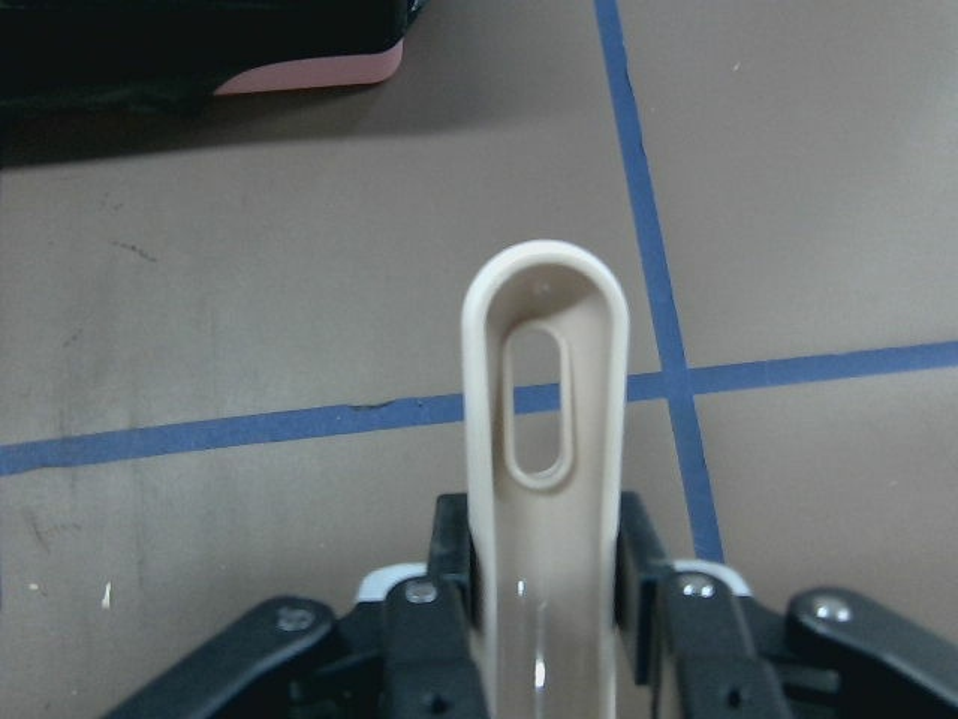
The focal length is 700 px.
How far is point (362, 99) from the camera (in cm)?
26.9
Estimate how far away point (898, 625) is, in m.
0.099
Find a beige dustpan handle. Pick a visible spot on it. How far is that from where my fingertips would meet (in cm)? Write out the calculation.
Where the fingertips would meet: at (540, 527), depth ≈ 15.9 cm
Beige dustpan handle: at (544, 528), depth ≈ 15.4 cm
Forward = object depth − fingertip depth = 15.4 − 15.9 = -0.5 cm
Right of the fingertips ≈ 0.0 cm
Down from the fingertips ≈ -0.1 cm
Total distance = √(forward² + right² + down²) = √((-0.5)² + 0.0² + (-0.1)²) = 0.5 cm
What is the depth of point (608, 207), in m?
0.268
